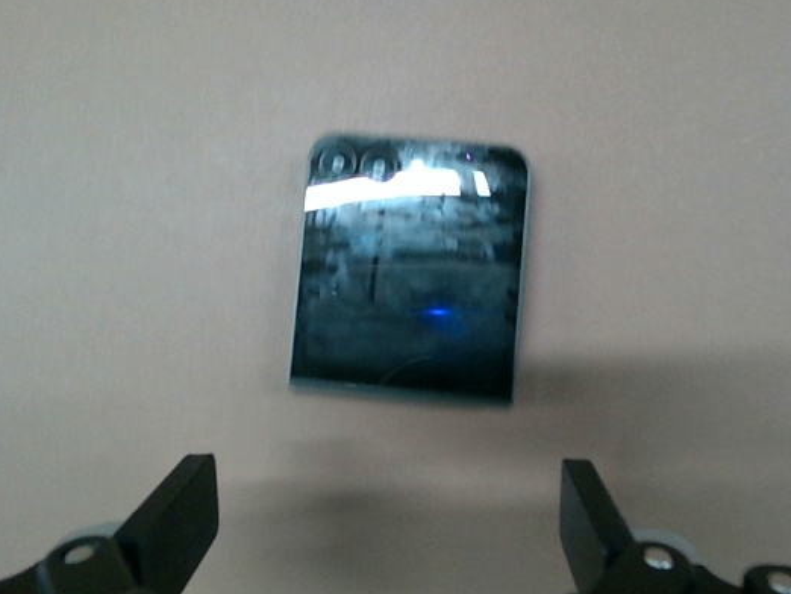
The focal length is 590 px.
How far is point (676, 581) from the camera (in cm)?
9.9
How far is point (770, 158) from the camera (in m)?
0.20
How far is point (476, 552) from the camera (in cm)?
19.8
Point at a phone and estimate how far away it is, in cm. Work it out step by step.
Location: (414, 238)
Endpoints: (401, 394), (421, 139)
Apparent size = √((421 − 401)² + (394 − 139)²) = 256 px
Real size ≈ 8.5 cm
Depth = focal length × real size / apparent size = 590 × 8.5 / 256 = 19.6 cm
